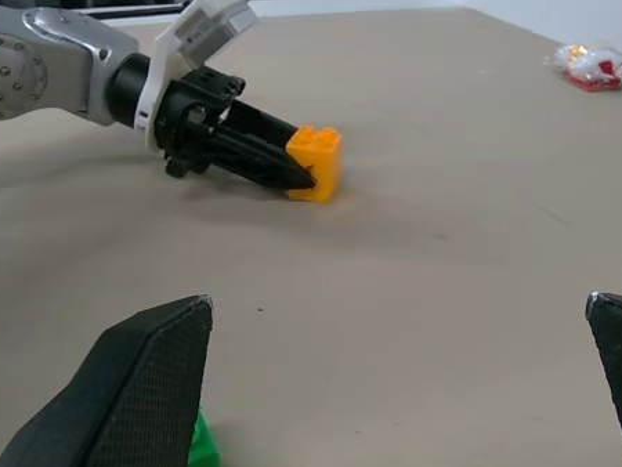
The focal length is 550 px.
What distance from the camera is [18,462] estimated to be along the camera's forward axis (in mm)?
59

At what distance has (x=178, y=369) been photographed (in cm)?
8.4

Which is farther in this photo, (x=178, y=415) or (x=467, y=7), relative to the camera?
(x=467, y=7)

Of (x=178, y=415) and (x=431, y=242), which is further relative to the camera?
(x=431, y=242)

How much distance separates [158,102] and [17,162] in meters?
0.12

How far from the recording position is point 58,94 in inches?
13.55

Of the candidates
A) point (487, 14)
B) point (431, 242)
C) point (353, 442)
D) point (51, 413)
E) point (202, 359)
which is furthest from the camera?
point (487, 14)

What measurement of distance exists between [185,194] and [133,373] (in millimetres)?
299

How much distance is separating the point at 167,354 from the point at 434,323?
0.663 ft

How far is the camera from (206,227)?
1.083ft

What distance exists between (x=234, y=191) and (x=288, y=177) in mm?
42

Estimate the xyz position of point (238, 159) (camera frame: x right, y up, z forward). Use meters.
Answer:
(-0.044, 0.045, 0.343)

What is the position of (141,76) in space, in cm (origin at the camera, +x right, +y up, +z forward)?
(-10.3, 9.6, 34.4)

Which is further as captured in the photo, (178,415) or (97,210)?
(97,210)

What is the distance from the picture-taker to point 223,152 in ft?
1.12

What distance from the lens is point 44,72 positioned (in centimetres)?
33.1

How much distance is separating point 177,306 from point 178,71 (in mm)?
271

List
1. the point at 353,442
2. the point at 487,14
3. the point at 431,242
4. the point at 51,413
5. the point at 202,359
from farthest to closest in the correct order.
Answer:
the point at 487,14 > the point at 431,242 > the point at 353,442 > the point at 202,359 > the point at 51,413

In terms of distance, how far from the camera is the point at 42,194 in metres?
0.35

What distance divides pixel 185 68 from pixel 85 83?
6.5 centimetres

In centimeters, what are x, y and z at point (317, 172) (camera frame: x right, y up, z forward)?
(0.4, 3.8, 34.4)

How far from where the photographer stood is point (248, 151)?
0.34 meters

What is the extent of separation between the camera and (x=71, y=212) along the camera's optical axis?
0.34 meters
